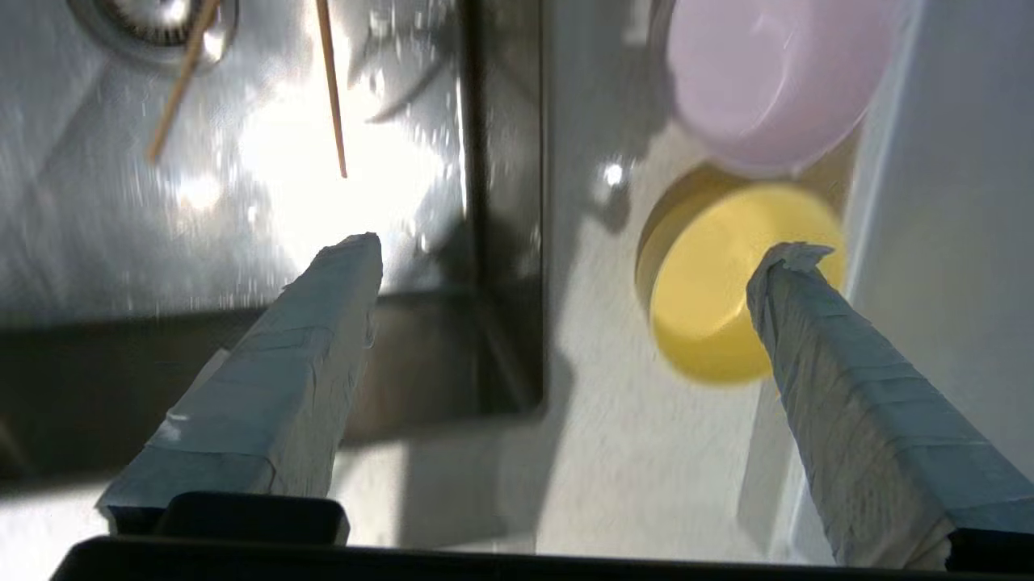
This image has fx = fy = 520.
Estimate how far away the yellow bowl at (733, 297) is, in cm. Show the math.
Real size ≈ 12.2 cm
Opposite edges: (715, 386), (759, 180)
Size in pixels = √((759 - 715)² + (386 - 180)²) = 211 px
Distance from the camera = focal length × real size / size in pixels = 520 × 12.2 / 211 = 30.1 cm
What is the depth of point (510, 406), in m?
0.36
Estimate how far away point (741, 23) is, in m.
0.28
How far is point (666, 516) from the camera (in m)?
0.40
